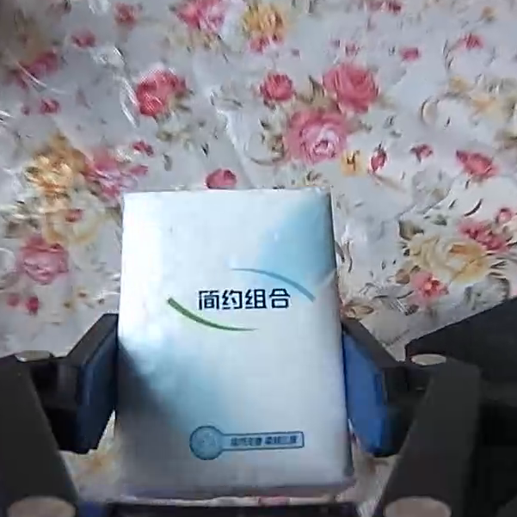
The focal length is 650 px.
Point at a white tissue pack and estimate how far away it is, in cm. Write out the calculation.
Pixel: (233, 385)
Edges: (120, 348), (339, 336)
Size in the image = sqrt((339 - 120)**2 + (348 - 336)**2) = 219 px
Real size ~ 4.2 cm
Distance = focal length * real size / size in the image = 650 * 4.2 / 219 = 12.5 cm
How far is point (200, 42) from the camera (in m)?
0.302
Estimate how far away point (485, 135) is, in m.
0.258
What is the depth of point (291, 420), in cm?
11.4
